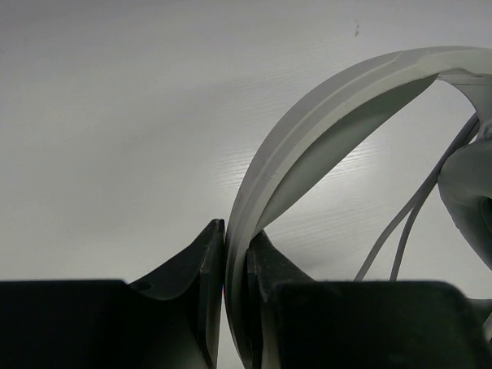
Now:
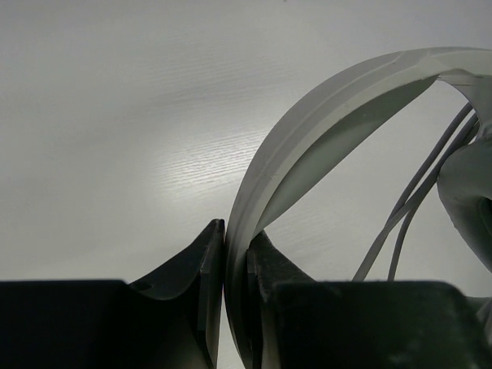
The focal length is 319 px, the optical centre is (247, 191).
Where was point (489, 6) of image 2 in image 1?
out of view
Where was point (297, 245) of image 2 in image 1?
hidden
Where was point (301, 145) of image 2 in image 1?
moved
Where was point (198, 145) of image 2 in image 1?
hidden
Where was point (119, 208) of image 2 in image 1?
hidden
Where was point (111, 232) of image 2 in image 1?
hidden
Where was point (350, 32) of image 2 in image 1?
hidden
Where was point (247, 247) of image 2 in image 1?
on the gripper
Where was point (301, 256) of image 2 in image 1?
hidden
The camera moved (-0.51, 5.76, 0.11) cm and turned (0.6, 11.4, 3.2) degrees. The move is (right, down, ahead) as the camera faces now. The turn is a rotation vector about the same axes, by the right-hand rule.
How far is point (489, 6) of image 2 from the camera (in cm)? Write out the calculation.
In image 1: out of view, so can't triangulate
Depth by eye ≈ 54.4 cm
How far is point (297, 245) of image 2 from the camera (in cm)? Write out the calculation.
In image 1: hidden, so can't triangulate
Depth by eye ≈ 36.3 cm
